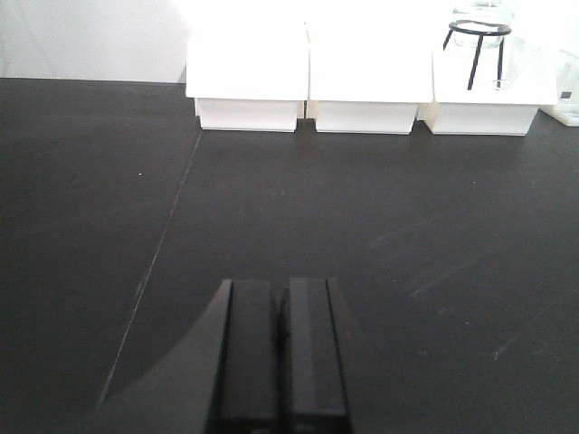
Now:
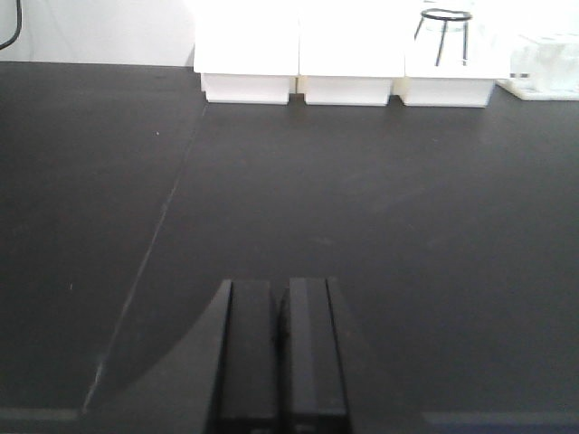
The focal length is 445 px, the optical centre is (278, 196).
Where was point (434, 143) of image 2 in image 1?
[473, 186]
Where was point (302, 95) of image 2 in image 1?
[312, 121]
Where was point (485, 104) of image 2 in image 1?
[525, 132]
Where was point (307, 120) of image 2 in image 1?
[317, 150]
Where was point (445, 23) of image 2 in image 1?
[479, 38]
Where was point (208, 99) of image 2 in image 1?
[203, 125]
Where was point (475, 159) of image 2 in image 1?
[526, 210]
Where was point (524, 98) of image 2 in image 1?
[568, 123]
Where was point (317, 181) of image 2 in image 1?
[336, 244]
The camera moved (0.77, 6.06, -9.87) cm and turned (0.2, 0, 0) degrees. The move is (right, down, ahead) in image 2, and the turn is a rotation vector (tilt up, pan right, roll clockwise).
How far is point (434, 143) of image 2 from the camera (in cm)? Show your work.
In image 1: (473, 186)
Lens distortion: small
With the camera's turn undone = (473, 186) rotated by (-0.2, 0, 0) degrees = (473, 188)
Parallax in y = 188 - 143 = 45 px
Pixels from centre = 188 - 196 = -8 px
Depth = (focal length * move down - pixels from centre * move ahead) / parallax = (445 * 6.06 - (-8) * (-9.87)) / 45 = (2696.7 - 78.96) / 45 = 2617.74 / 45 = 58.2 cm
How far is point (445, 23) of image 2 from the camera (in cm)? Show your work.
In image 1: (479, 38)
Lens distortion: small
With the camera's turn undone = (479, 38) rotated by (-0.2, 0, 0) degrees = (479, 40)
Parallax in x = 479 - 445 = 34 px
Pixels from centre = 479 - 278 = 201 px
Depth = (focal length * move right - pixels from centre * move ahead) / parallax = (445 * 0.77 - 201 * (-9.87)) / 34 = (342.65 - (-1983.87)) / 34 = 2326.52 / 34 = 68.4 cm
